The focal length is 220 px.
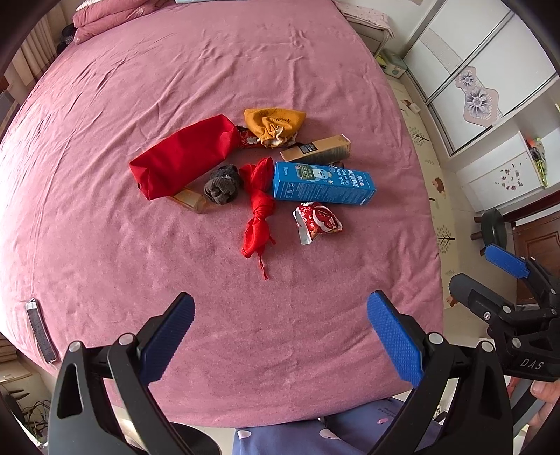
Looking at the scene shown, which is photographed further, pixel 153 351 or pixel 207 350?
pixel 207 350

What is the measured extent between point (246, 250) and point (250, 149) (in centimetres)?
19.9

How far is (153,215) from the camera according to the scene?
0.330 meters

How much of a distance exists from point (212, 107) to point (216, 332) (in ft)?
1.468

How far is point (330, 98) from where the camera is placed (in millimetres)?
456

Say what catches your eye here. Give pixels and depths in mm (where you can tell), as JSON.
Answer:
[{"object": "flat grey strip", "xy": [40, 329]}, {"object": "orange drawstring bag", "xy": [275, 124], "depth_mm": 346}, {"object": "knotted red cloth", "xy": [258, 209], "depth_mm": 329}, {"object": "red pouch", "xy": [184, 155], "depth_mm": 315}, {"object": "red-and-silver snack wrapper", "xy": [316, 221], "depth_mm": 332}, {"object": "amber bottle", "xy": [189, 200], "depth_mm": 324}]

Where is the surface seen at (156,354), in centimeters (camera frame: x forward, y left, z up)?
(6.9, 5.2, -5.1)

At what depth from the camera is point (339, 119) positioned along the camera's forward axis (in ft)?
1.454

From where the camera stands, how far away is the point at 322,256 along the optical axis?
357mm

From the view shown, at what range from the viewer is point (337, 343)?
32.4 cm

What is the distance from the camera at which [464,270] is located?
1081 millimetres

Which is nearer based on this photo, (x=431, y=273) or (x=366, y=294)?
(x=366, y=294)

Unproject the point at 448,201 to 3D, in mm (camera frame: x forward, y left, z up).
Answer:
(1153, -1171, 230)

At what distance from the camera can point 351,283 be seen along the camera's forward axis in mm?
354

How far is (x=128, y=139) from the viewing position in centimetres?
35.1

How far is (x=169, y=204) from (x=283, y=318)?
273 millimetres

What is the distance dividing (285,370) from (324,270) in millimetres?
183

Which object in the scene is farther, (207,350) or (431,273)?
(431,273)
